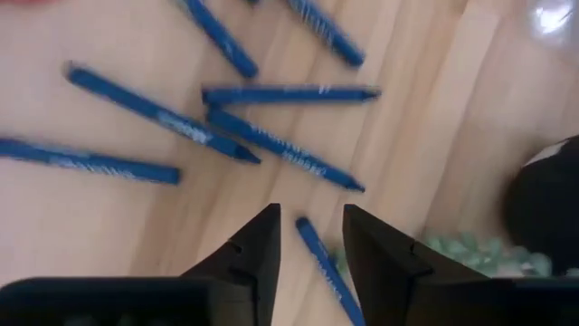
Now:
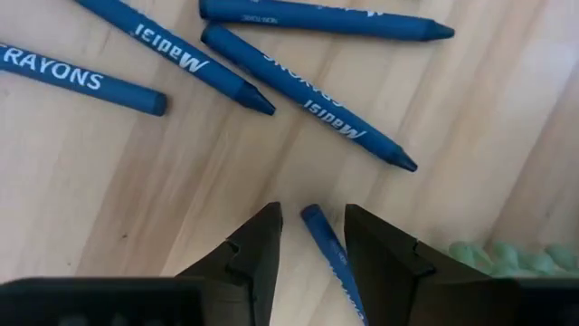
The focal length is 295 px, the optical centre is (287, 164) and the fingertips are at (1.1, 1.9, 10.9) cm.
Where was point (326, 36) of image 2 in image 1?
[292, 106]
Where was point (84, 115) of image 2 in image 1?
[115, 190]
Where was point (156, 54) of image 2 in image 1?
[174, 133]
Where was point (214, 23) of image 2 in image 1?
[214, 108]
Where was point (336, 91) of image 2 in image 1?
[303, 143]
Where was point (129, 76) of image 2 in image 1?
[151, 156]
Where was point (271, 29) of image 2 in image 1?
[253, 105]
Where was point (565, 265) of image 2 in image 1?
[469, 246]
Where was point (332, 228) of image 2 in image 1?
[316, 233]
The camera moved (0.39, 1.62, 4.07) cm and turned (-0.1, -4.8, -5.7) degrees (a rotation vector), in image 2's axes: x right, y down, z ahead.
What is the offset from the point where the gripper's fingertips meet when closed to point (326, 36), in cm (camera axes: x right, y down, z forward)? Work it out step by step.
Match in image 1: (292, 106)
Lens distortion: small
With the camera's turn undone = (292, 106) rotated by (0.1, 4.8, 5.7) degrees = (323, 107)
Disparity in y = 107 - 36 = 71 px
Pixels from centre = 107 - 164 = -57 px
Depth = (focal length * move down - pixels from centre * move ahead) / disparity = (295 * 1.62 - (-57) * 4.07) / 71 = (477.9 - (-231.99)) / 71 = 709.89 / 71 = 10.0 cm
Right of the camera = (x - centre x) * depth / focal length = (326 - 287) * 10.0 / 295 = 1.3 cm
Down from the camera = (y - centre y) * depth / focal length = (36 - 164) * 10.0 / 295 = -4.3 cm
Offset = (right, down, depth) - fingertips = (1.3, -4.3, 10.0) - (1.1, 1.9, 10.9) = (0.2, -6.2, -0.9) cm
Between the fingers? no
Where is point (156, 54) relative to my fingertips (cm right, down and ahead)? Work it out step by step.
Match in image 1: (174, 133)
Lens distortion: small
With the camera's turn undone = (174, 133) rotated by (0.1, 4.8, 5.7) degrees = (205, 124)
Disparity in y = 124 - 54 = 70 px
Pixels from centre = 124 - 164 = -40 px
Depth = (focal length * move down - pixels from centre * move ahead) / disparity = (295 * 1.62 - (-40) * 4.07) / 70 = (477.9 - (-162.8)) / 70 = 640.7 / 70 = 9.2 cm
Right of the camera = (x - centre x) * depth / focal length = (156 - 287) * 9.2 / 295 = -4.1 cm
Down from the camera = (y - centre y) * depth / focal length = (54 - 164) * 9.2 / 295 = -3.4 cm
Offset = (right, down, depth) - fingertips = (-4.1, -3.4, 9.2) - (1.1, 1.9, 10.9) = (-5.2, -5.3, -1.7) cm
Between the fingers? no
